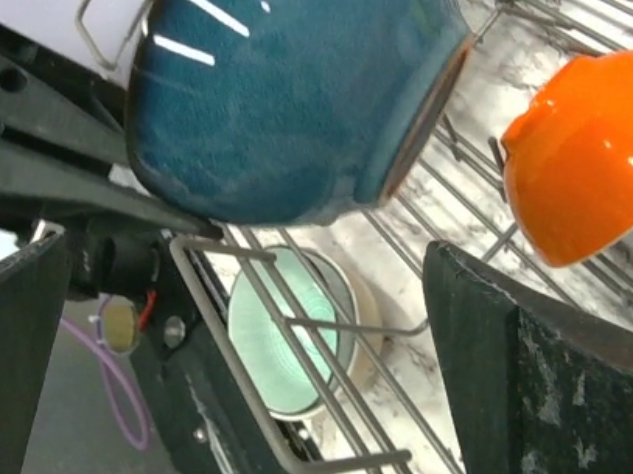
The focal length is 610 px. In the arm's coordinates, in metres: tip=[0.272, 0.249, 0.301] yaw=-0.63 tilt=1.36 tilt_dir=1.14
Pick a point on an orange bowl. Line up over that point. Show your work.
Orange bowl: pixel (622, 126)
Where the gripper would land: (607, 354)
Offset right in the image ≈ 0.059 m
Offset up in the image ≈ 0.075 m
Image right, in the arm's axes = (cos(yaw), sin(yaw)) = (cos(-0.63), sin(-0.63)) = (0.808, -0.589)
Image up, in the arm's axes = (-sin(yaw), cos(yaw)) = (0.589, 0.808)
Move = offset right × image right + offset up × image up = 0.059 × (0.808, -0.589) + 0.075 × (0.589, 0.808) = (0.092, 0.026) m
Goal = tip + move = (0.272, 0.249) + (0.092, 0.026) = (0.364, 0.275) m
Distance to move = √(0.092² + 0.026²) = 0.096 m
Already lined up (within 0.02 m)? 0.096 ≥ 0.02, so no
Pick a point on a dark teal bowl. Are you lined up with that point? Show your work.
Dark teal bowl: pixel (300, 53)
Where the gripper would land: (607, 354)
Offset right in the image ≈ 0.025 m, ignoring height (the point only appears left of the landing spot because of the viewpoint)
Offset up in the image ≈ 0.043 m
Image right, in the arm's axes = (cos(yaw), sin(yaw)) = (cos(-0.63), sin(-0.63)) = (0.808, -0.589)
Image up, in the arm's axes = (-sin(yaw), cos(yaw)) = (0.589, 0.808)
Move = offset right × image right + offset up × image up = 0.025 × (0.808, -0.589) + 0.043 × (0.589, 0.808) = (0.046, 0.020) m
Goal = tip + move = (0.272, 0.249) + (0.046, 0.020) = (0.318, 0.269) m
Distance to move = √(0.046² + 0.020²) = 0.050 m
Lined up (within 0.02 m)? 0.050 ≥ 0.02, so no
